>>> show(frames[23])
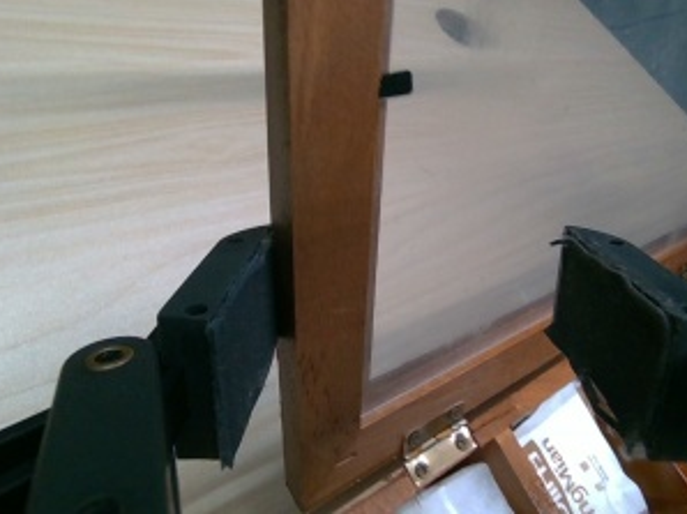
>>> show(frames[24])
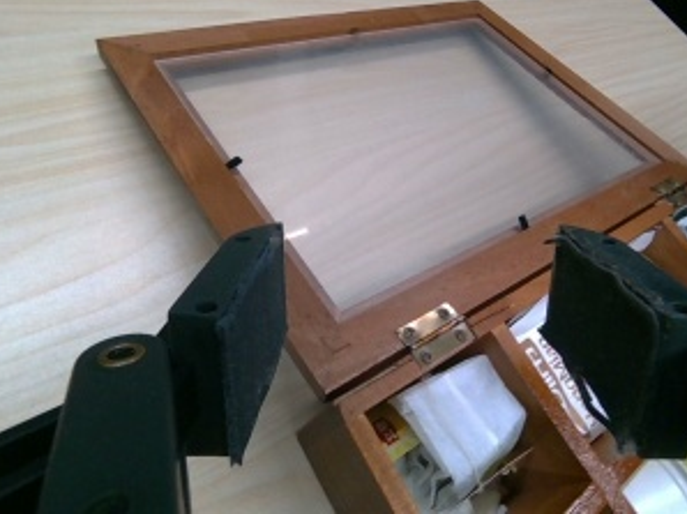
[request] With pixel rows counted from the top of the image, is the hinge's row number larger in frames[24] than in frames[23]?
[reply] no
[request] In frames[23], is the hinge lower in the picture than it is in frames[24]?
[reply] yes
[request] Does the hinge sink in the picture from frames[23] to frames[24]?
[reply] no
